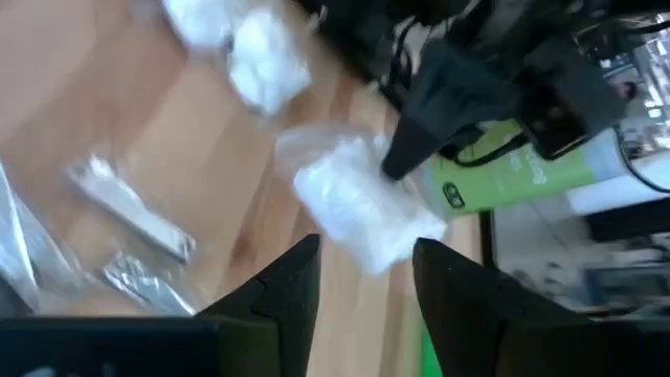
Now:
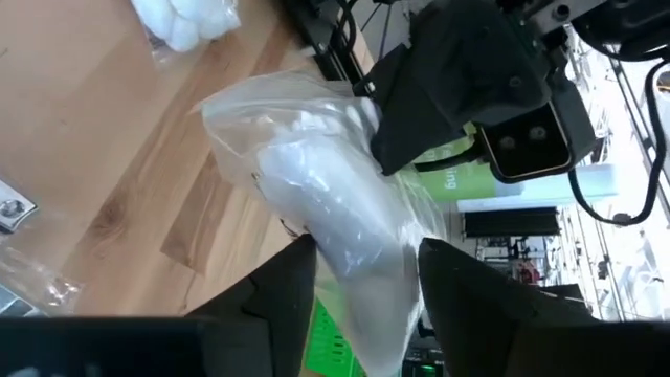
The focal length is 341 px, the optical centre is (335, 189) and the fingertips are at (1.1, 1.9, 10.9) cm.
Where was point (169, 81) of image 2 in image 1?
[267, 137]
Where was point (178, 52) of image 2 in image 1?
[270, 115]
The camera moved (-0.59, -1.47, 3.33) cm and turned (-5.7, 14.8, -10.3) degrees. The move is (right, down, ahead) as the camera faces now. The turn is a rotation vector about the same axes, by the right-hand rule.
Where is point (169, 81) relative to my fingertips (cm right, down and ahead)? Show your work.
Match in image 1: (267, 137)
Lens distortion: small, but there's too little parallax to triangulate reliably
Estimated depth ≈ 23.1 cm
Right of the camera = (x − centre x) × depth / focal length = (169 − 335) × 23.1 / 341 = -11.2 cm
Down from the camera = (y − centre y) × depth / focal length = (81 − 189) × 23.1 / 341 = -7.3 cm
Offset = (right, down, depth) − fingertips = (-11.2, -7.3, 23.1) − (1.1, 1.9, 10.9) = (-12.3, -9.2, 12.2) cm
Would closing now pinch that exact spot? no
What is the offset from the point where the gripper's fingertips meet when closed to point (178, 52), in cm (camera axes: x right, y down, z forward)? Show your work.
Match in image 1: (270, 115)
Lens distortion: small, but there's too little parallax to triangulate reliably
Estimated depth ≈ 23.9 cm
Right of the camera = (x − centre x) × depth / focal length = (178 − 335) × 23.9 / 341 = -11.0 cm
Down from the camera = (y − centre y) × depth / focal length = (52 − 189) × 23.9 / 341 = -9.6 cm
Offset = (right, down, depth) − fingertips = (-11.0, -9.6, 23.9) − (1.1, 1.9, 10.9) = (-12.1, -11.5, 13.0) cm
Would closing now pinch that exact spot? no
